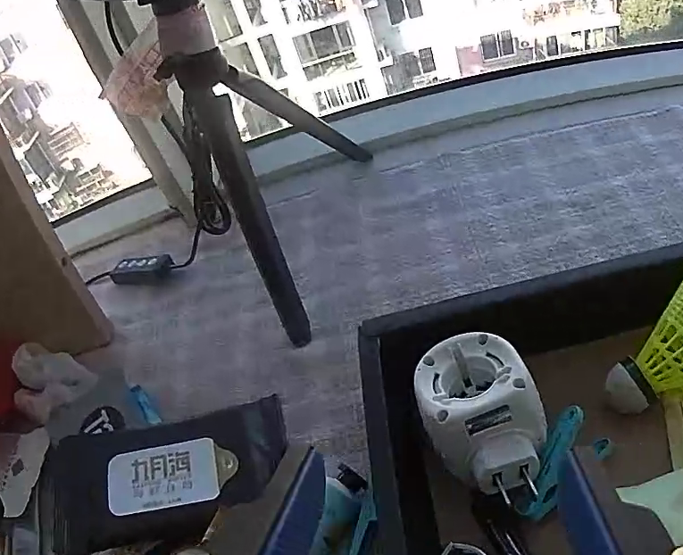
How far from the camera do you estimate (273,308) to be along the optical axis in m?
0.38

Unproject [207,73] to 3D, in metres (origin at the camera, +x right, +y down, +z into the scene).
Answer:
(-0.083, -0.121, 0.308)

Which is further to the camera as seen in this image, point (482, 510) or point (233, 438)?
point (233, 438)

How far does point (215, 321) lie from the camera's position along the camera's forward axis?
38.8 cm

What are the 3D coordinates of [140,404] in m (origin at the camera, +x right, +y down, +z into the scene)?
(-0.139, 0.083, 0.350)

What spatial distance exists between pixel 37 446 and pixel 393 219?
315 mm

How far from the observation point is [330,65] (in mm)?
458

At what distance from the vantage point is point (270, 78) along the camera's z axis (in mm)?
462

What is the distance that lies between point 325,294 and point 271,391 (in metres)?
0.08

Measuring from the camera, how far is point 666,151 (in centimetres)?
36.5

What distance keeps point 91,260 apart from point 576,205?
43.6 cm

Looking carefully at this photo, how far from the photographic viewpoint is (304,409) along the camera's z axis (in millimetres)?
314

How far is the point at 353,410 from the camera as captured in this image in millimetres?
303

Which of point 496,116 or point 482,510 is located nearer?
point 482,510

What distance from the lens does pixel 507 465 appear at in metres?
0.22

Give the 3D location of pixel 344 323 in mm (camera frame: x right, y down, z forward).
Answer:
(2, 29, 349)

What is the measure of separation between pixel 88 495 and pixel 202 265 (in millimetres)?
210

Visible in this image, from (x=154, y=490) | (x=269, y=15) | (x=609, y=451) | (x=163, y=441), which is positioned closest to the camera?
(x=609, y=451)

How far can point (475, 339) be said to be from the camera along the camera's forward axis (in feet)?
0.83

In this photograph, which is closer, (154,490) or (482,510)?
(482,510)

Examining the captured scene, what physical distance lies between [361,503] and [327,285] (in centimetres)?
16.4

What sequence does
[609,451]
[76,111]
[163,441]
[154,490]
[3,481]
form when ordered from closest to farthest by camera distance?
[609,451]
[154,490]
[163,441]
[3,481]
[76,111]

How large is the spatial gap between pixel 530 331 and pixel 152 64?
0.27m
